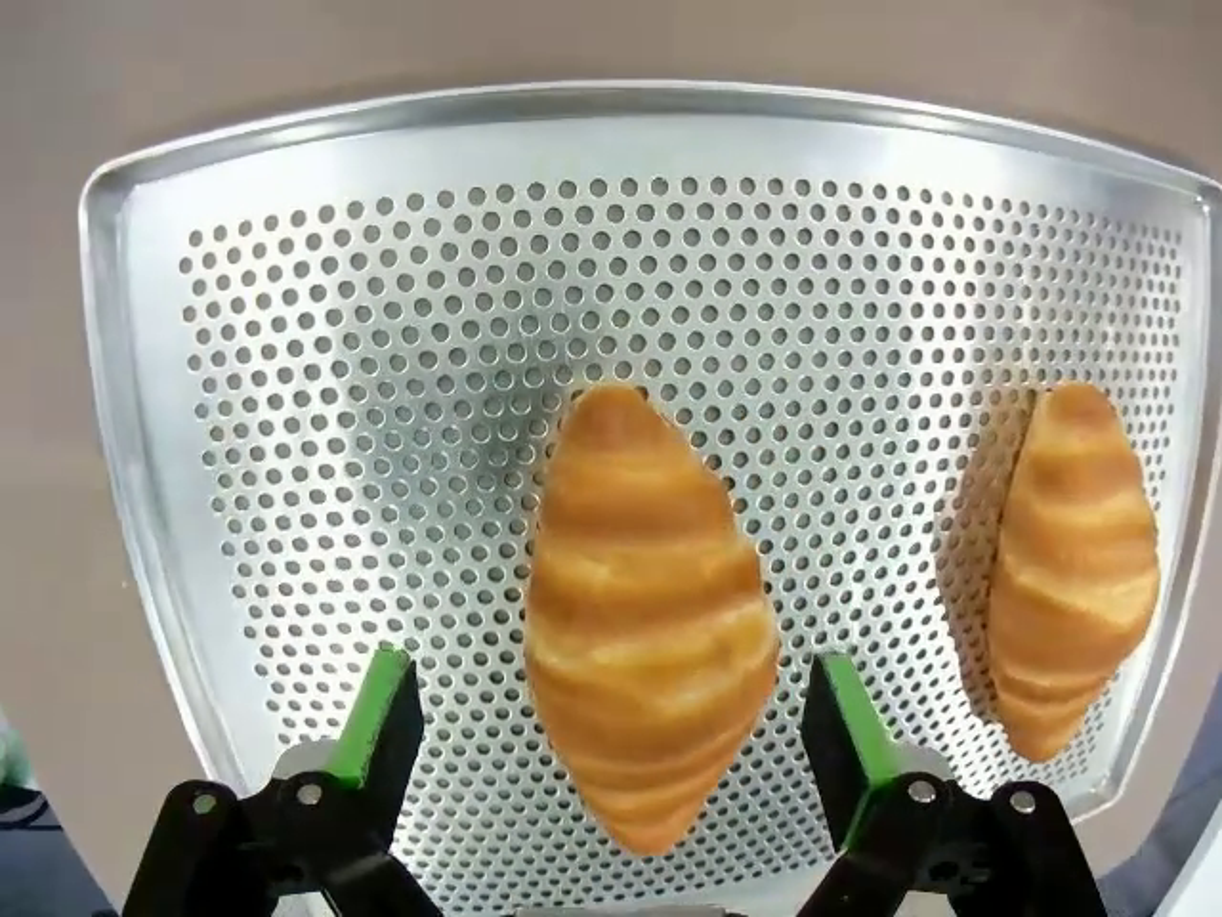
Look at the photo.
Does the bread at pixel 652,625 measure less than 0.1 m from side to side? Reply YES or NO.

YES.

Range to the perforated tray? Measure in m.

0.170 m.

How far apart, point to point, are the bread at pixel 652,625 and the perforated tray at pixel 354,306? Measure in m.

0.112 m.

